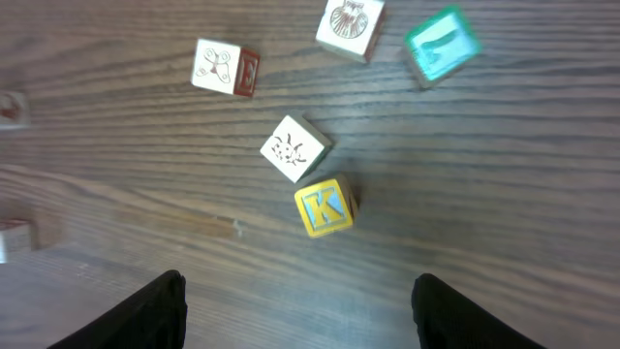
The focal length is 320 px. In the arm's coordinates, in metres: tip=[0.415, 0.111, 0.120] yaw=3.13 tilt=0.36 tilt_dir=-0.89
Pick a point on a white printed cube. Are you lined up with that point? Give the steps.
White printed cube: pixel (295, 148)
Going straight down, the gripper lands at: (346, 208)
Error right in the picture ≈ -0.031 m
Error up in the picture ≈ 0.035 m
Picture right, in the arm's axes = (cos(yaw), sin(yaw)) = (cos(3.13), sin(3.13)) = (-1.000, 0.012)
Picture up, in the arm's axes = (-sin(yaw), cos(yaw)) = (-0.012, -1.000)
Move = error right · picture right + error up · picture up = -0.031 · (-1.000, 0.012) + 0.035 · (-0.012, -1.000) = (0.031, -0.035) m
Target = tip + move = (0.415, 0.111) + (0.031, -0.035) = (0.446, 0.076) m
Distance to move = √(0.031² + (-0.035)²) = 0.047 m
Lined up (within 0.02 m)? 0.047 ≥ 0.02, so no
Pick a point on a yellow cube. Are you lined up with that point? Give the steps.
Yellow cube: pixel (325, 200)
Going straight down, the gripper lands at: (346, 208)
Error right in the picture ≈ -0.012 m
Error up in the picture ≈ 0.004 m
Picture right, in the arm's axes = (cos(yaw), sin(yaw)) = (cos(3.13), sin(3.13)) = (-1.000, 0.012)
Picture up, in the arm's axes = (-sin(yaw), cos(yaw)) = (-0.012, -1.000)
Move = error right · picture right + error up · picture up = -0.012 · (-1.000, 0.012) + 0.004 · (-0.012, -1.000) = (0.012, -0.004) m
Target = tip + move = (0.415, 0.111) + (0.012, -0.004) = (0.427, 0.107) m
Distance to move = √(0.012² + (-0.004)²) = 0.013 m
Lined up (within 0.02 m)? 0.013 < 0.02, so yes
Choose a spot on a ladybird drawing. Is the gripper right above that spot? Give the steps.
Ladybird drawing: pixel (350, 18)
Going straight down, the gripper lands at: (346, 208)
Error right in the picture ≈ 0.001 m
Error up in the picture ≈ 0.106 m
Picture right, in the arm's axes = (cos(yaw), sin(yaw)) = (cos(3.13), sin(3.13)) = (-1.000, 0.012)
Picture up, in the arm's axes = (-sin(yaw), cos(yaw)) = (-0.012, -1.000)
Move = error right · picture right + error up · picture up = 0.001 · (-1.000, 0.012) + 0.106 · (-0.012, -1.000) = (-0.002, -0.106) m
Target = tip + move = (0.415, 0.111) + (-0.002, -0.106) = (0.413, 0.005) m
Distance to move = √((-0.002)² + (-0.106)²) = 0.106 m
Lined up (within 0.02 m)? 0.106 ≥ 0.02, so no
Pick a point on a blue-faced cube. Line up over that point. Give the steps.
Blue-faced cube: pixel (442, 44)
Going straight down, the gripper lands at: (346, 208)
Error right in the picture ≈ 0.048 m
Error up in the picture ≈ 0.090 m
Picture right, in the arm's axes = (cos(yaw), sin(yaw)) = (cos(3.13), sin(3.13)) = (-1.000, 0.012)
Picture up, in the arm's axes = (-sin(yaw), cos(yaw)) = (-0.012, -1.000)
Move = error right · picture right + error up · picture up = 0.048 · (-1.000, 0.012) + 0.090 · (-0.012, -1.000) = (-0.049, -0.089) m
Target = tip + move = (0.415, 0.111) + (-0.049, -0.089) = (0.366, 0.022) m
Distance to move = √((-0.049)² + (-0.089)²) = 0.102 m
Lined up before the move (within 0.02 m)? 0.102 ≥ 0.02, so no
